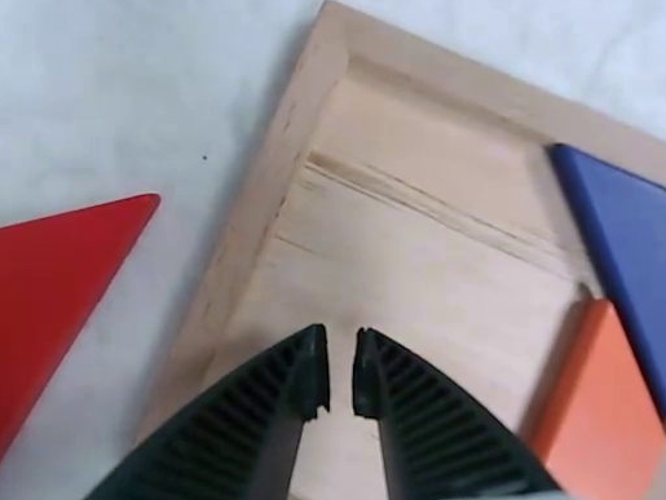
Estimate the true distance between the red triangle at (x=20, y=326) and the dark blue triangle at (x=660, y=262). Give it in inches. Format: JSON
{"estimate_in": 5.7}
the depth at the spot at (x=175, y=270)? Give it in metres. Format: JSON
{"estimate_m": 0.137}
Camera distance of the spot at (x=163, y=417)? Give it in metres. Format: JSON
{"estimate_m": 0.135}
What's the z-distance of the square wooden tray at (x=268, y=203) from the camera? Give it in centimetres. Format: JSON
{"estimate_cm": 13.3}
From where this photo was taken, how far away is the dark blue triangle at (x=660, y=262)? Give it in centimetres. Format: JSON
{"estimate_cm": 13.1}
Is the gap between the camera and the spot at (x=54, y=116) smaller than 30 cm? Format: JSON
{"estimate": true}
